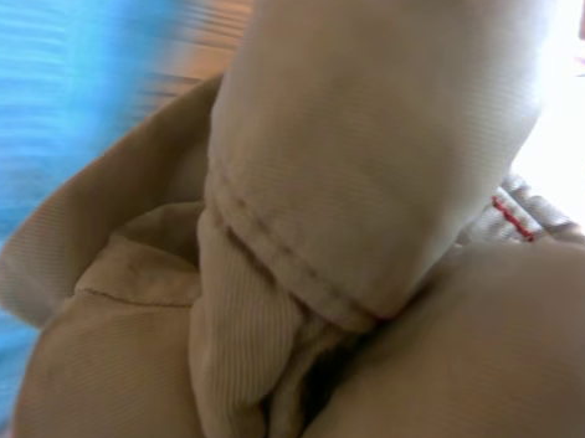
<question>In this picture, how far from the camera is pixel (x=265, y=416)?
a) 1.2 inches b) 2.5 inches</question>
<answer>b</answer>
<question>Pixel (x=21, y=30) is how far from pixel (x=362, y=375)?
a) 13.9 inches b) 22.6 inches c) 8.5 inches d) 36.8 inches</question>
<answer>c</answer>
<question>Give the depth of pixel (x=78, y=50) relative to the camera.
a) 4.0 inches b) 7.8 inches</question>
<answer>b</answer>
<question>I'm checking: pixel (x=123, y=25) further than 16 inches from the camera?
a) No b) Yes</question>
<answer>a</answer>
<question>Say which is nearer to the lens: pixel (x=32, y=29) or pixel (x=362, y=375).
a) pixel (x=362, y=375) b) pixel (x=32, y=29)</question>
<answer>a</answer>
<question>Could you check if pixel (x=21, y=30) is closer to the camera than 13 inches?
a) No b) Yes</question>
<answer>b</answer>
